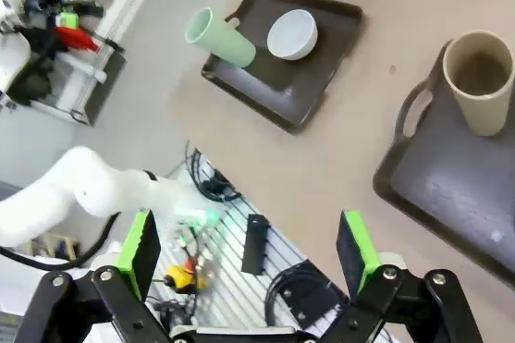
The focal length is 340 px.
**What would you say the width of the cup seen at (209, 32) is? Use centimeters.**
approximately 7.1 centimeters

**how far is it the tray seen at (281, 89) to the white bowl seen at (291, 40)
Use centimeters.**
approximately 10.6 centimeters

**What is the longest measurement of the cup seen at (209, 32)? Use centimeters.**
approximately 17.2 centimeters

